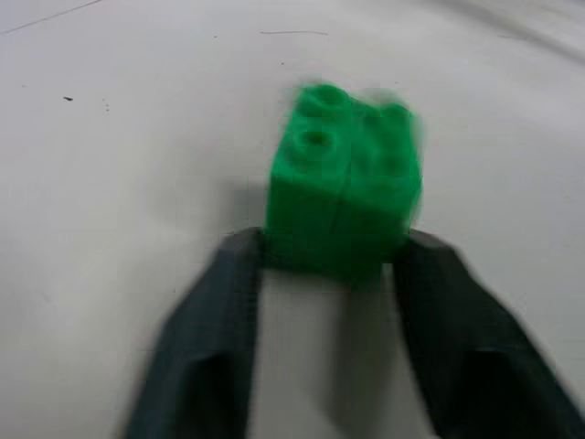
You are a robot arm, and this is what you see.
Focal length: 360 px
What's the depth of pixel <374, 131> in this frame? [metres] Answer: Approx. 0.093 metres.
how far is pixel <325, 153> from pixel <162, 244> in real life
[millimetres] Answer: Approx. 61 millimetres.
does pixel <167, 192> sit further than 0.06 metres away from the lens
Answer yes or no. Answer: Yes.
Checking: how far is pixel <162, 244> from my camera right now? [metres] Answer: Approx. 0.114 metres.
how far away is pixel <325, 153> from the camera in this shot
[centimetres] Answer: Approx. 8.6 centimetres.
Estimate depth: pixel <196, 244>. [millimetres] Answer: Approx. 114 millimetres.
